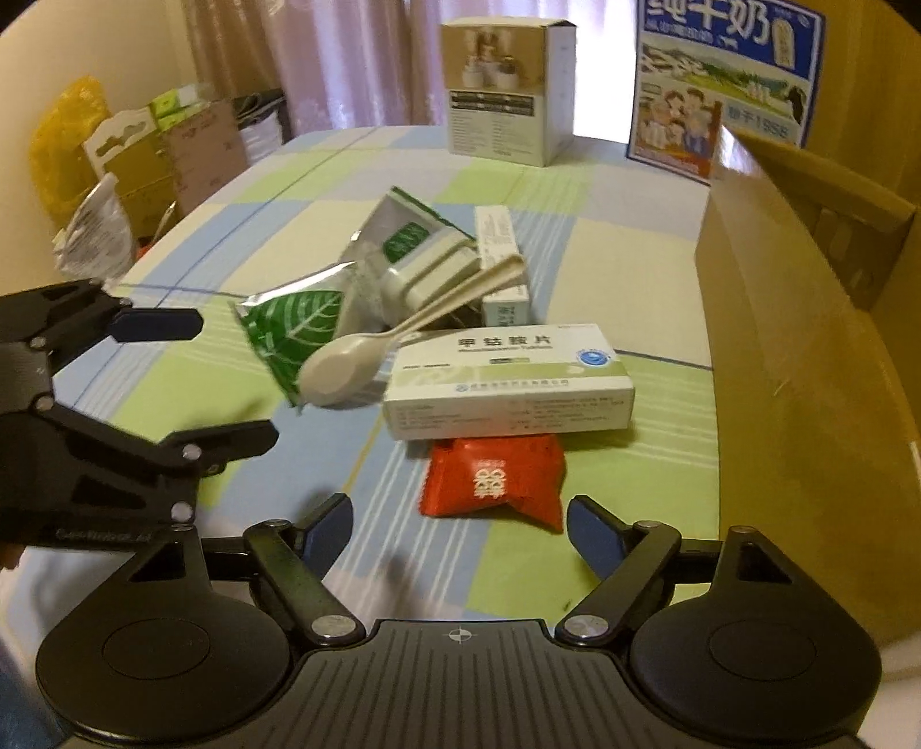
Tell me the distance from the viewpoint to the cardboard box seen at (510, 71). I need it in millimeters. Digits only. 372
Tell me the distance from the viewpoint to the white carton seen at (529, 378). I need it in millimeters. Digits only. 204
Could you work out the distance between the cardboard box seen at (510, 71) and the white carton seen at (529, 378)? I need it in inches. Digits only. 15.3
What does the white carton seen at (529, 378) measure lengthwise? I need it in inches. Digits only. 4.6
